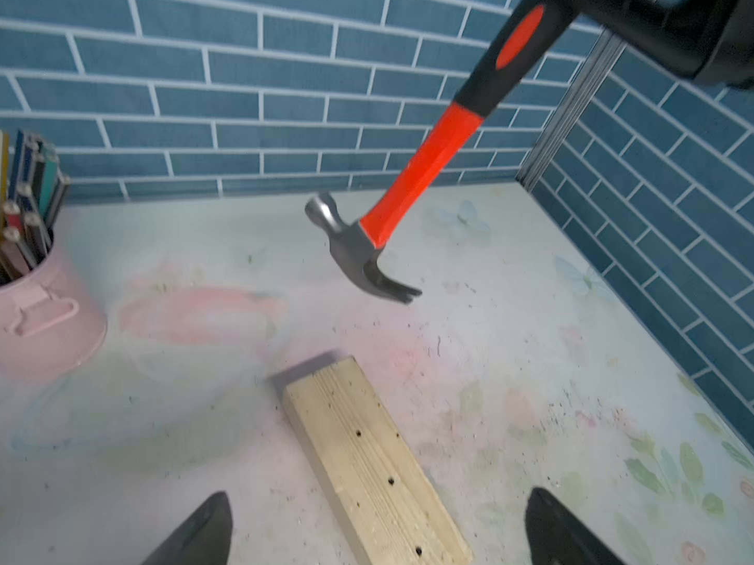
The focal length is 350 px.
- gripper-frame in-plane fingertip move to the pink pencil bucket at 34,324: 27.6 cm left, then 5.5 cm down
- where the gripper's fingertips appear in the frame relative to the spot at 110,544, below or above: above
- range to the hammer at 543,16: 15.6 cm
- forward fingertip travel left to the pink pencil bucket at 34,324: 17.9 cm
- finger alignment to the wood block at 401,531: 2.0 cm right, then 20.3 cm down
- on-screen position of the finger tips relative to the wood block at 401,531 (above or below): above
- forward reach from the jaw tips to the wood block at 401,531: 11.4 cm
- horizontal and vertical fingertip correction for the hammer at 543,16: 7.4 cm right, then 12.3 cm up
